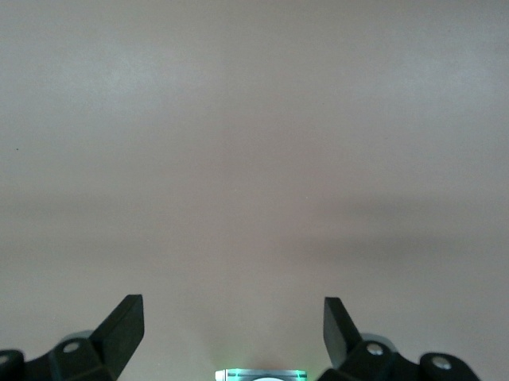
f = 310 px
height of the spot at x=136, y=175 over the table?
0.0 inches.
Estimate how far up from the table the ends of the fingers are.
16.3 inches.
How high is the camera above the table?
22.2 inches.
